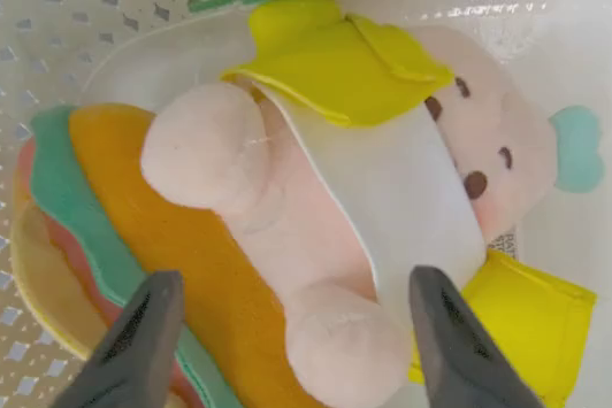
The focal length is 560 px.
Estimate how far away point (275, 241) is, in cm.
16.1
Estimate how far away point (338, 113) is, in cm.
14.8
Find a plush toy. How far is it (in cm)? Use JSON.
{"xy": [365, 147], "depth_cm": 15.4}
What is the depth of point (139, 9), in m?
0.191
